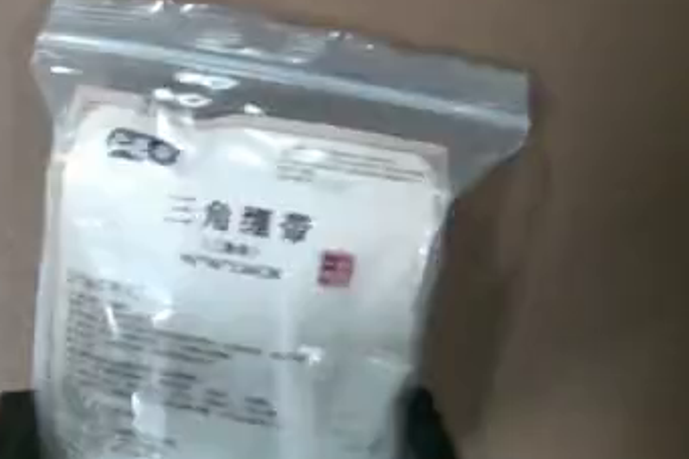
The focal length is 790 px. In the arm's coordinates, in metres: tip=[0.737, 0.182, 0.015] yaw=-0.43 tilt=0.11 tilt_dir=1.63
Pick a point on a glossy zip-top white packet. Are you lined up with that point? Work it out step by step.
Glossy zip-top white packet: at (243, 336)
Where the gripper would land: (220, 411)
Error right in the image ≈ 0.007 m
Error up in the image ≈ 0.021 m
Image right, in the arm's axes = (cos(yaw), sin(yaw)) = (cos(-0.43), sin(-0.43)) = (0.909, -0.417)
Image up, in the arm's axes = (-sin(yaw), cos(yaw)) = (0.417, 0.909)
Move = error right · image right + error up · image up = 0.007 · (0.909, -0.417) + 0.021 · (0.417, 0.909) = (0.015, 0.016) m
Goal = tip + move = (0.737, 0.182) + (0.015, 0.016) = (0.752, 0.198) m
Distance to move = √(0.015² + 0.016²) = 0.022 m
Lined up (within 0.02 m)? 0.022 ≥ 0.02, so no
